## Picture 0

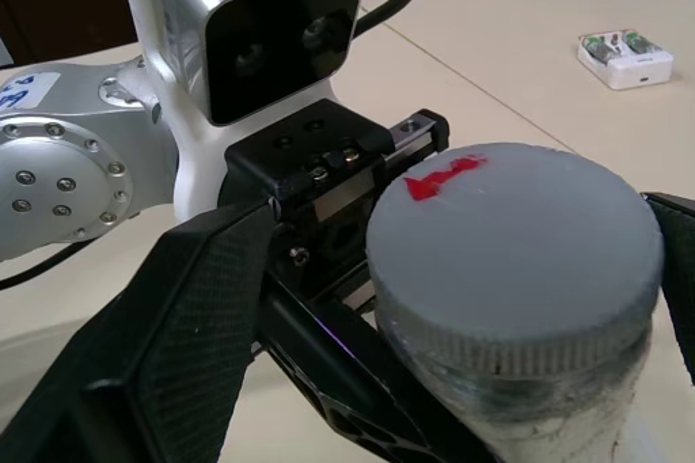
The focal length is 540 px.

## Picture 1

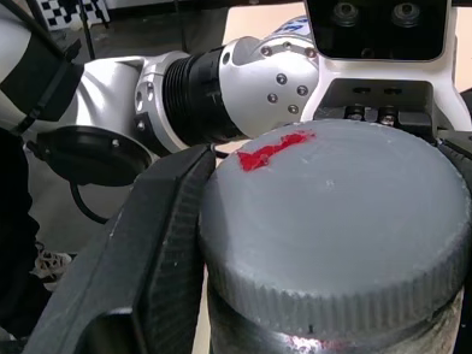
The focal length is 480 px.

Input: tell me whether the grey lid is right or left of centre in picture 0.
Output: Right.
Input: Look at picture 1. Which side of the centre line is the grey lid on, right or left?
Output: Right.
